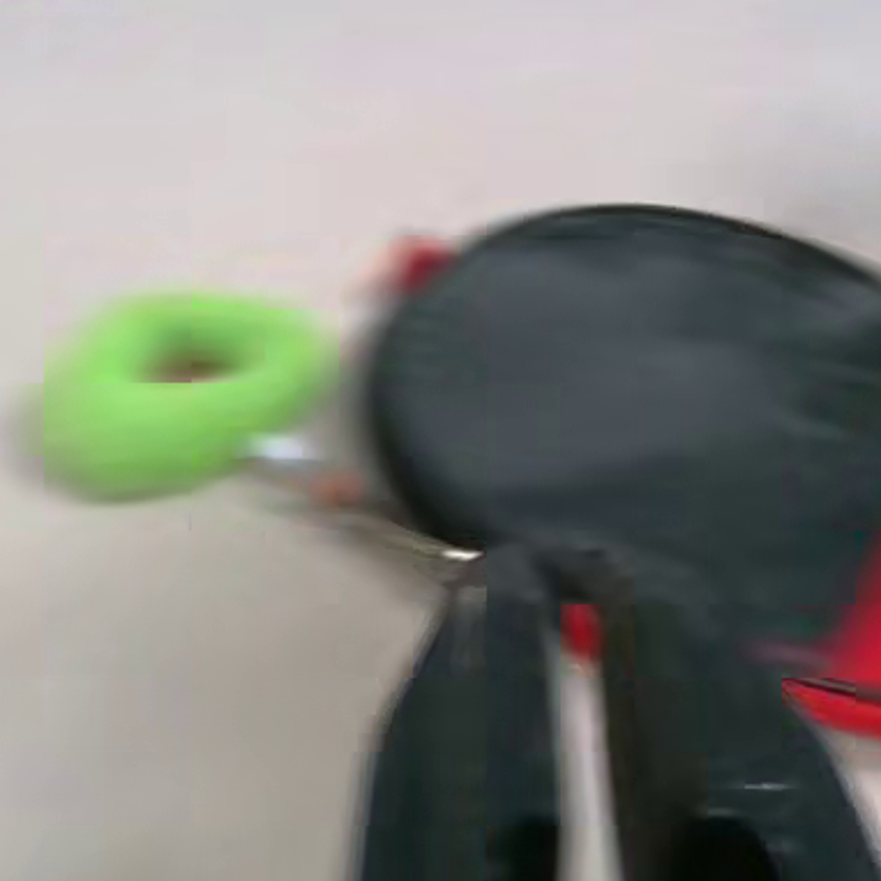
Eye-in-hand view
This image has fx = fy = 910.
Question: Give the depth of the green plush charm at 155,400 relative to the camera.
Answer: 23.8 centimeters, roughly.

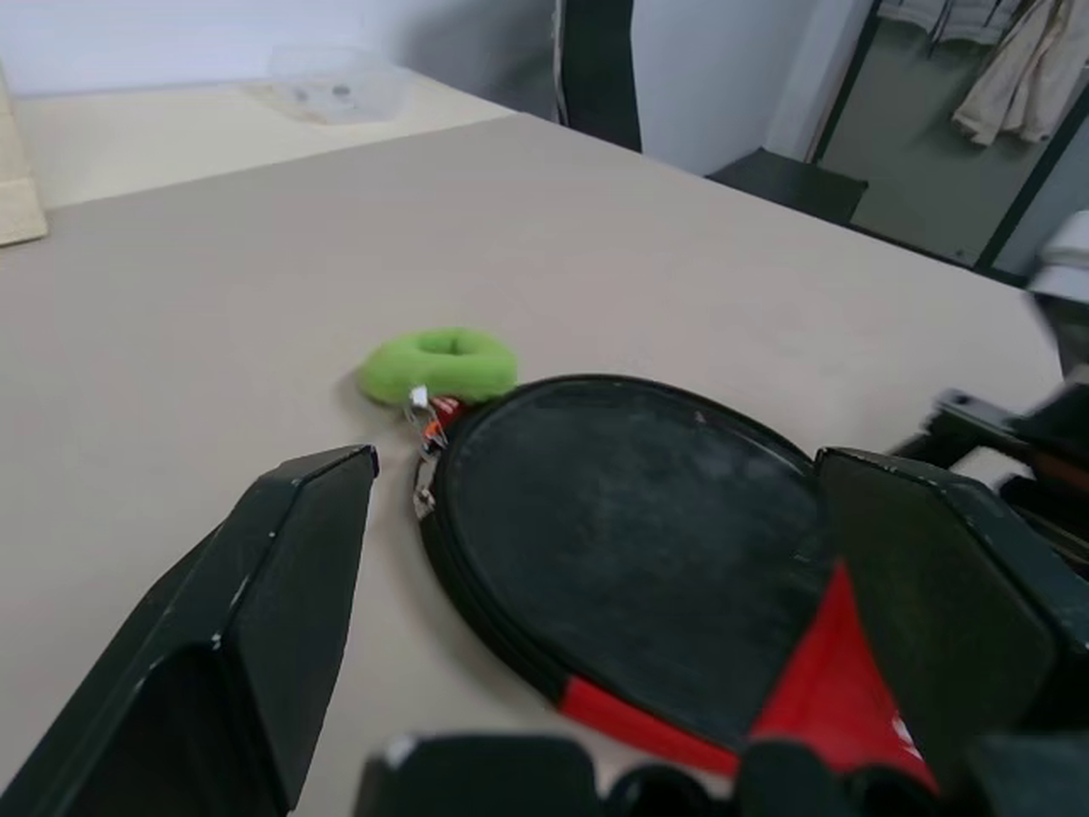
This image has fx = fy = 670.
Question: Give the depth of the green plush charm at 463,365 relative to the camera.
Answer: 29.6 centimeters, roughly.

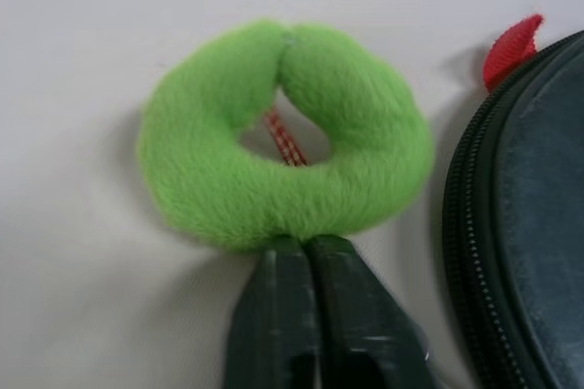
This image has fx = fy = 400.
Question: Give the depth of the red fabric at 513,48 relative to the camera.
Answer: 14.3 centimeters, roughly.

